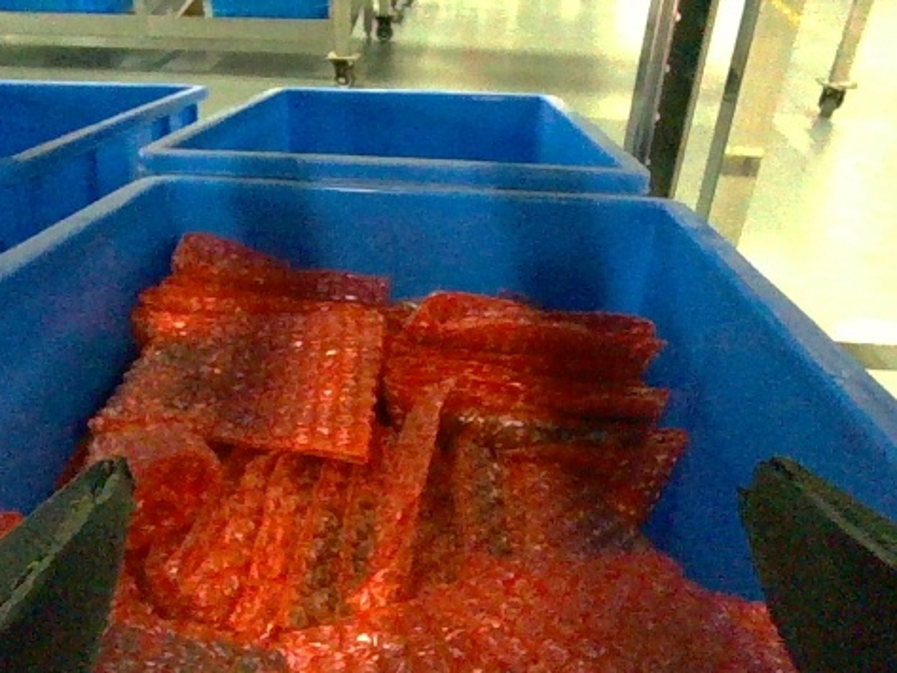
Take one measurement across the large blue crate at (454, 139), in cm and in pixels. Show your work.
Physical span ≈ 34.5 cm
Endpoints: (187, 130), (615, 146)
Span in pixels = √((615 - 187)² + (146 - 130)²) = 428 px
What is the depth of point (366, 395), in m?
0.370
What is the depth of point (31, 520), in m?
0.084
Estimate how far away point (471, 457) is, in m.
0.376
